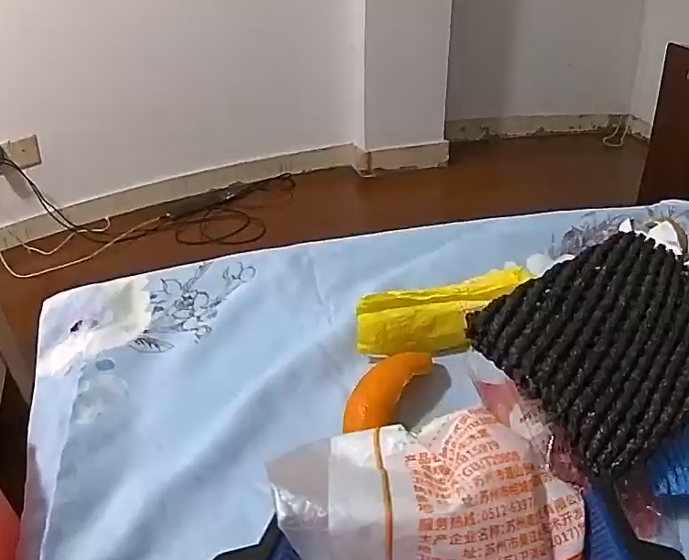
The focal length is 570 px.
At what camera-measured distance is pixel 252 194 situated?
1681 millimetres

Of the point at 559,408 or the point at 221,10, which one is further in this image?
the point at 221,10

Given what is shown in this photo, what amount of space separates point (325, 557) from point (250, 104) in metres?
1.683

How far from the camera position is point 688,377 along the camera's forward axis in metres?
0.172

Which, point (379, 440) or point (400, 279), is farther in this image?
point (400, 279)

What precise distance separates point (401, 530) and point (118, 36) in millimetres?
1653

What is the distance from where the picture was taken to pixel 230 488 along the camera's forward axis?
8.54 inches

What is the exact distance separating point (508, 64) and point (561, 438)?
204.0 centimetres

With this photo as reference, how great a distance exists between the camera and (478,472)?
3.79 inches

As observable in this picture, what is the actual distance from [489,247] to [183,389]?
20.4 cm

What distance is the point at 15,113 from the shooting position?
4.583 feet

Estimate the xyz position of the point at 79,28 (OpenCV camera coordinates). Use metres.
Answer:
(-0.770, -0.716, 1.355)

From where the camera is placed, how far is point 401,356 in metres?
0.254

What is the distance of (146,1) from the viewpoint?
4.545ft

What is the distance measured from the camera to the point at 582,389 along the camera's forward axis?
169 millimetres

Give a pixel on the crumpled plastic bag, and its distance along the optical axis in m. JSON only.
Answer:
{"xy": [428, 529], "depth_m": 0.091}

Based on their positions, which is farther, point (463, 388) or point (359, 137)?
point (359, 137)

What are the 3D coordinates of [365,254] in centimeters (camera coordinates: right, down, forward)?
(1.3, -1.6, 34.9)
